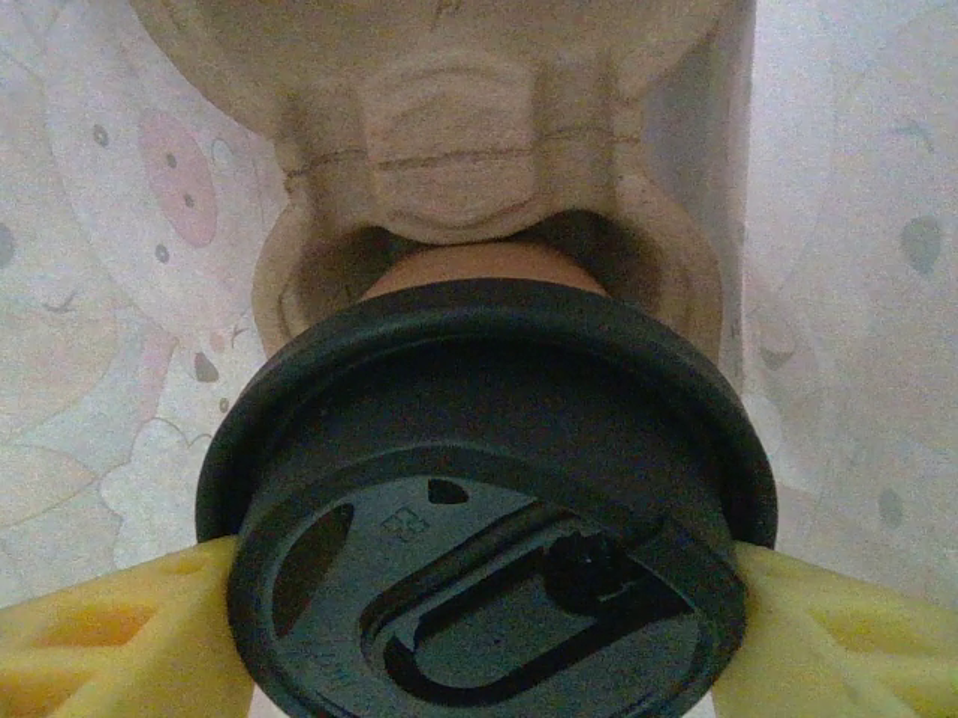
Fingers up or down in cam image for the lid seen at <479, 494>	Up.
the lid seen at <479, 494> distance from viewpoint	7.0 cm.
